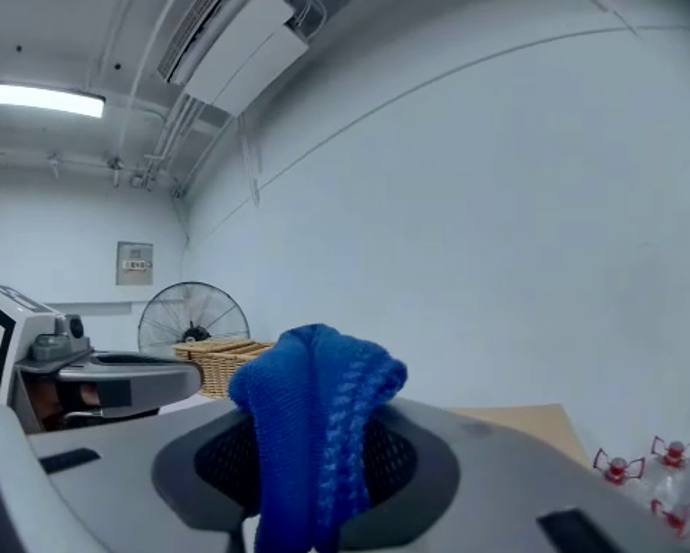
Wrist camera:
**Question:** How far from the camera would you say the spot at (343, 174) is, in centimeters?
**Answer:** 117.7 cm

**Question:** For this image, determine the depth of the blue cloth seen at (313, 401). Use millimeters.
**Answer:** 79 mm

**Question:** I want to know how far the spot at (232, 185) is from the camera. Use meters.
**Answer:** 1.864 m

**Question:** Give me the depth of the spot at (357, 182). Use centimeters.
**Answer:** 112.3 cm

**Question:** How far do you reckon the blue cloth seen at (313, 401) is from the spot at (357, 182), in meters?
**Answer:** 1.184 m

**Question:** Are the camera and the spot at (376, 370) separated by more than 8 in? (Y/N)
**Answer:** N

